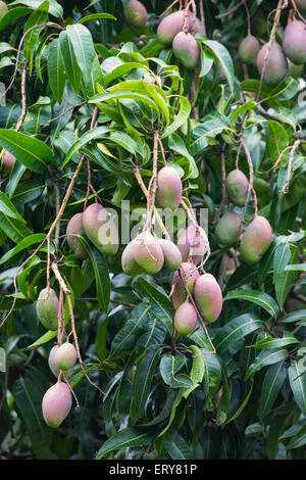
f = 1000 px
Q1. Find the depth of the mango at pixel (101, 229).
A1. 200 cm.

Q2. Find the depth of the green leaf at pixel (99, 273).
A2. 209 cm.

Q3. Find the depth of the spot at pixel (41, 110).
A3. 225 cm.

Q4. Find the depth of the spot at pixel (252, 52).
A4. 260 cm.

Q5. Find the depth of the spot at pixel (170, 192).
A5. 189 cm.

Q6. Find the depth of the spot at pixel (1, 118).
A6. 229 cm.

